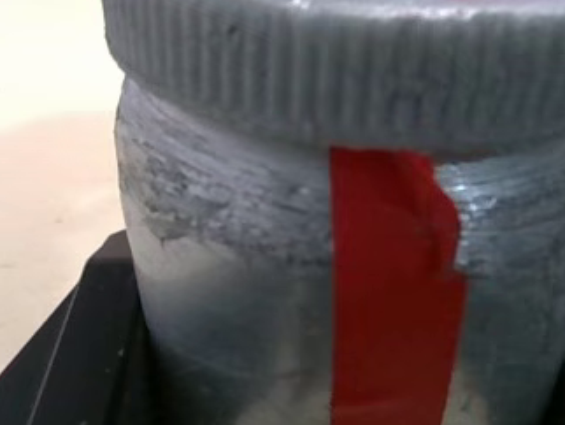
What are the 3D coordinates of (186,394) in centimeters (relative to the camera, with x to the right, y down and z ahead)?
(-0.9, 1.7, 6.6)

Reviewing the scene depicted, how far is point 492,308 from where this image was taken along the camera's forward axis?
0.057 m

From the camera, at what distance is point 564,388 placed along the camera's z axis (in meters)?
0.066

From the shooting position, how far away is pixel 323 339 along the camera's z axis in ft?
0.187

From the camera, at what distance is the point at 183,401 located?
0.067m

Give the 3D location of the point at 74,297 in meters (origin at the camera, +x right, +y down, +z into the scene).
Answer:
(-0.021, 0.009, 0.070)

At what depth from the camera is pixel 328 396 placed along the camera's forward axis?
0.059 m

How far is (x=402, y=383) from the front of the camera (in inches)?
2.31

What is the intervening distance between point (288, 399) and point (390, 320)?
1.2 centimetres

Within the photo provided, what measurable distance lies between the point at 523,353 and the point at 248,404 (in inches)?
0.96

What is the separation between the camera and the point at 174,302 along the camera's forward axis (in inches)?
2.42

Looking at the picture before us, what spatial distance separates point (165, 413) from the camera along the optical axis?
7.2 centimetres

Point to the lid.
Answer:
(386,13)

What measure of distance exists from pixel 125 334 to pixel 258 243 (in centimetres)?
1.9
